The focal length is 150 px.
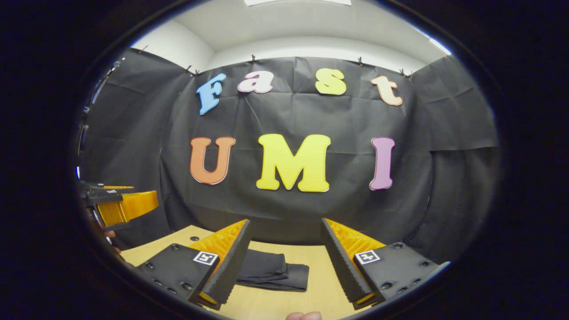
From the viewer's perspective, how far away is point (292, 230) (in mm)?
651

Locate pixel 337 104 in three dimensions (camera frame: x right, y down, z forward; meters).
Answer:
(0.287, -0.378, 0.687)

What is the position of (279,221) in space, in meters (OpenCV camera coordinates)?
(-0.027, 0.317, 0.651)

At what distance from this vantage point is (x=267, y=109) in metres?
0.705

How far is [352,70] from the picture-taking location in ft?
2.290

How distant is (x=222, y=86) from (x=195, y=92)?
250 mm

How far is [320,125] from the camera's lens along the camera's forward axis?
676 mm

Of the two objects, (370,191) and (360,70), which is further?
(360,70)

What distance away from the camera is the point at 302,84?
2.349 feet

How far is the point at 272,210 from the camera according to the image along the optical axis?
0.656m

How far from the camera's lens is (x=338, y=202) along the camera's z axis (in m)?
0.622

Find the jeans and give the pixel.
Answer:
[275,275]

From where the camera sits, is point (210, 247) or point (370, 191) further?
point (370, 191)

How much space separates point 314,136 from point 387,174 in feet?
1.490

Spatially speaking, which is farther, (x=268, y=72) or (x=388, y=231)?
(x=268, y=72)

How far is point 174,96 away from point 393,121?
59.36 inches

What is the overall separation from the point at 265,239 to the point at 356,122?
2.834ft

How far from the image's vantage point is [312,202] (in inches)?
25.09
